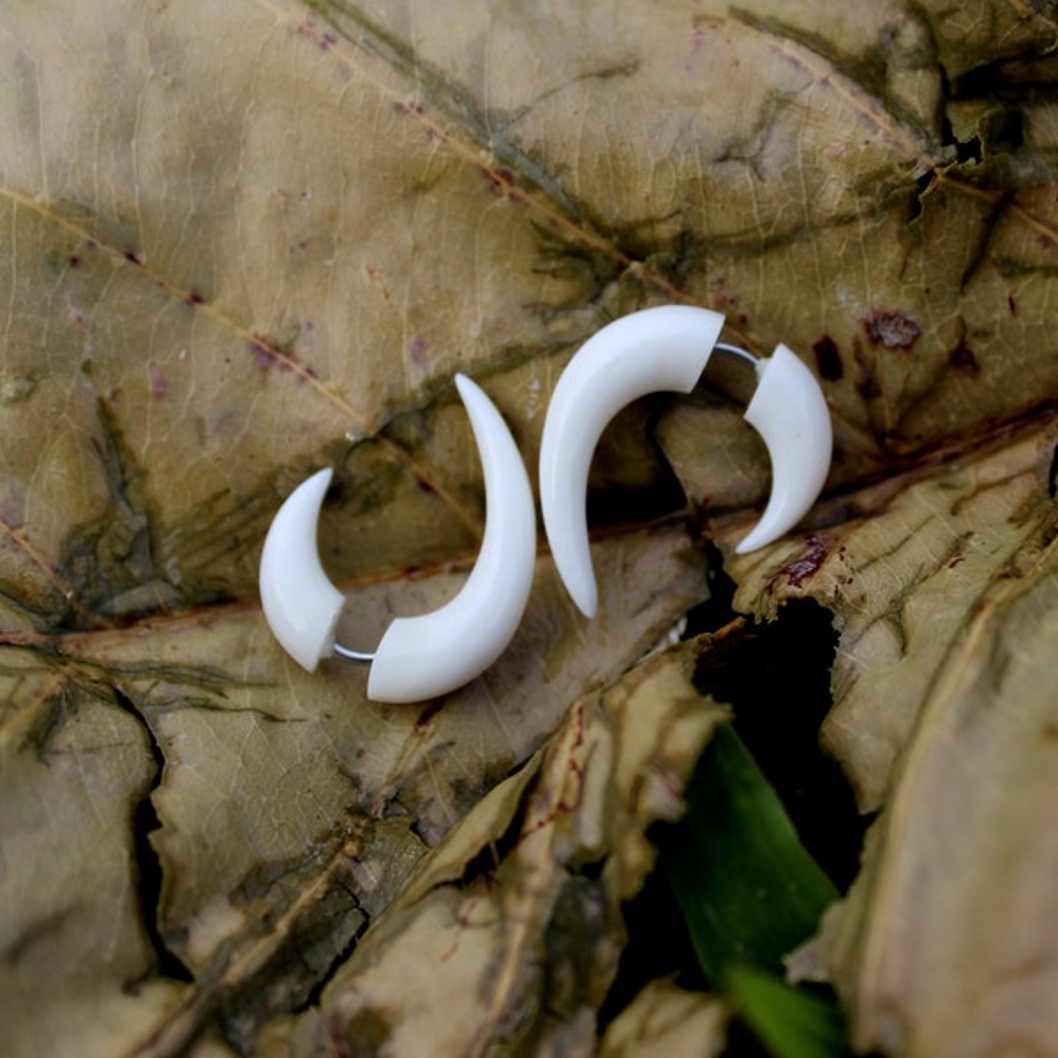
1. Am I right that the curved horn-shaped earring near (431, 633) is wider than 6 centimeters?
No
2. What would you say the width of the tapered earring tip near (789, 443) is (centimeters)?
0.8 centimeters
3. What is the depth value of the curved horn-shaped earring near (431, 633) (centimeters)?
22.1 centimeters
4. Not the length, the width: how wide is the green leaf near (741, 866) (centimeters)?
1.5 centimeters
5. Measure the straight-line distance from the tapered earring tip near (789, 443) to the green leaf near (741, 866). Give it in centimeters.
5.5 centimeters
